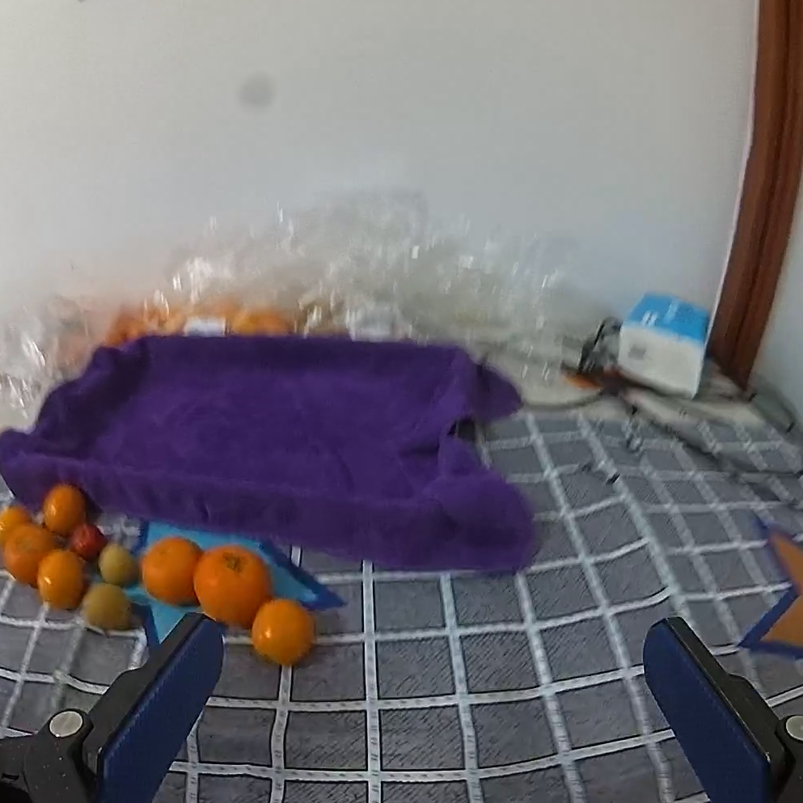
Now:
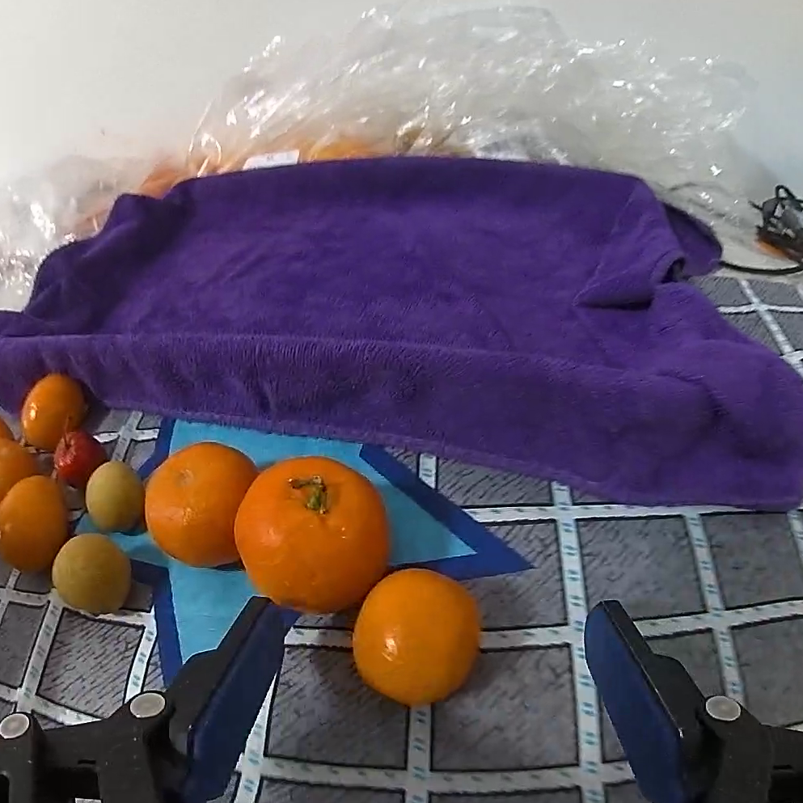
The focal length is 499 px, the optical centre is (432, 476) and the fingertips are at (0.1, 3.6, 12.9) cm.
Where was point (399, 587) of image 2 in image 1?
[273, 606]
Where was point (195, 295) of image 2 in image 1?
[157, 437]
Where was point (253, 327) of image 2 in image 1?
[195, 465]
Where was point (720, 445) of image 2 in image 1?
[456, 537]
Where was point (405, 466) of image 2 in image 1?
[283, 552]
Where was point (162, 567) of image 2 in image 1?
[147, 606]
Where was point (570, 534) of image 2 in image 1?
[369, 587]
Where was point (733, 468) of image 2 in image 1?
[473, 551]
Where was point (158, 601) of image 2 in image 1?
[145, 624]
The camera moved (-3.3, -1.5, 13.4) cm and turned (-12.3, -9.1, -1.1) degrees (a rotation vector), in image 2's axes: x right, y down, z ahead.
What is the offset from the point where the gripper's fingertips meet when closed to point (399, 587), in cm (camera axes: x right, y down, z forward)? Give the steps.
In image 1: (273, 606)
Lens distortion: too large to triangulate
Depth ≈ 11.5 cm
Right of the camera = (x - centre x) × depth / focal length = (399 - 432) × 11.5 / 499 = -0.8 cm
Down from the camera = (y - centre y) × depth / focal length = (587 - 476) × 11.5 / 499 = 2.6 cm
Offset = (right, down, depth) - fingertips = (-0.8, 2.6, 11.5) - (0.1, 3.6, 12.9) = (-0.9, -1.0, -1.4) cm
Would closing now pinch that exact spot? maybe
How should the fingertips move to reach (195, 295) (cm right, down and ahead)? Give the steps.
In image 1: (157, 437)
Lens distortion: too large to triangulate
Depth ≈ 24.4 cm
Right of the camera ≈ -13.3 cm
Down from the camera ≈ -10.2 cm
Offset = (right, down, depth) - fingertips = (-13.3, -10.2, 24.4) - (0.1, 3.6, 12.9) = (-13.4, -13.8, 11.5) cm
Would closing now pinch that exact spot? no
